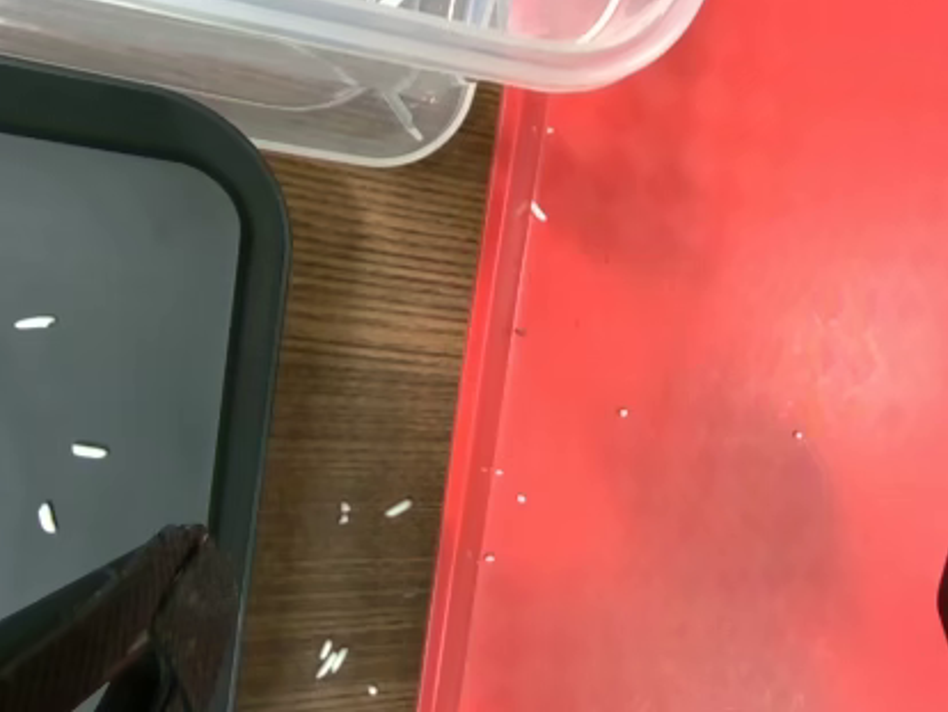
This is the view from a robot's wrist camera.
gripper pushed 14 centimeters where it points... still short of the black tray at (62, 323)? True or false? False.
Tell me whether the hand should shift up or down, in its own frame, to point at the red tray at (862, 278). Down.
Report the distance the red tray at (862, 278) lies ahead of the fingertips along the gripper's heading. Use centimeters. 14.3 centimeters.
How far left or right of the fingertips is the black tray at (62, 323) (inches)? Left: 4.3 inches.
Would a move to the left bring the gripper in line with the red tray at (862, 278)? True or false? False.
